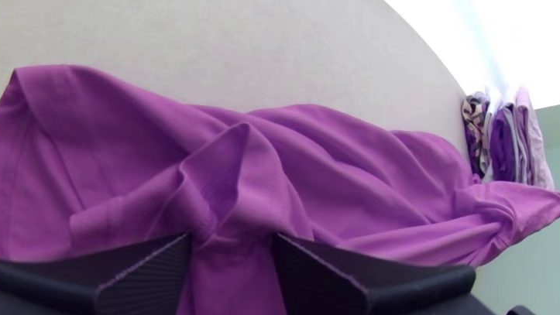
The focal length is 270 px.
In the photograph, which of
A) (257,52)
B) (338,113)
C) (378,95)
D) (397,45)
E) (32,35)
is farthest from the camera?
(397,45)

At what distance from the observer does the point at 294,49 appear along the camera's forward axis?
191 millimetres

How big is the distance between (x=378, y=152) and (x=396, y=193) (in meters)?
0.040

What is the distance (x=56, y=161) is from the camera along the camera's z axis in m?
0.087

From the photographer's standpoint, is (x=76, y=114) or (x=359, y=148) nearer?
(x=76, y=114)

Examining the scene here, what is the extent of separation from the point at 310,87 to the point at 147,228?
0.149 meters

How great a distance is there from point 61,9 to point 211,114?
11.2 centimetres

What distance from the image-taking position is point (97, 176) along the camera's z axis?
0.326 ft

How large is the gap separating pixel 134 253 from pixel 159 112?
0.065 metres

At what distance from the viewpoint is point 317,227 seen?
0.547 ft

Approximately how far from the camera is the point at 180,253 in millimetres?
89

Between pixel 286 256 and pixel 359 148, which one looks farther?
pixel 359 148

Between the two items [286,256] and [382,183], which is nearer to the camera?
[286,256]

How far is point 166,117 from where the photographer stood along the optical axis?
0.351 feet

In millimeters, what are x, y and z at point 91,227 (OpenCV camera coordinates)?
(-73, 28, 83)

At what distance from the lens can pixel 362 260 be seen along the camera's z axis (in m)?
0.066

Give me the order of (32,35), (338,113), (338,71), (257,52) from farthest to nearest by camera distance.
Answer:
(338,71) > (338,113) > (257,52) > (32,35)

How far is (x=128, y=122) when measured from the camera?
104 mm

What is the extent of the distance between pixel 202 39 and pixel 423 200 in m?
0.257

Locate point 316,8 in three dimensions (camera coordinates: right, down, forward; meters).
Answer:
(0.039, -0.136, 0.218)

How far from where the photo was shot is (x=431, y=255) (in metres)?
0.223

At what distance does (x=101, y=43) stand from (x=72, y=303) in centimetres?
13.3

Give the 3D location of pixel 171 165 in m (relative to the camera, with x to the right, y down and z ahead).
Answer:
(-0.050, 0.003, 0.115)
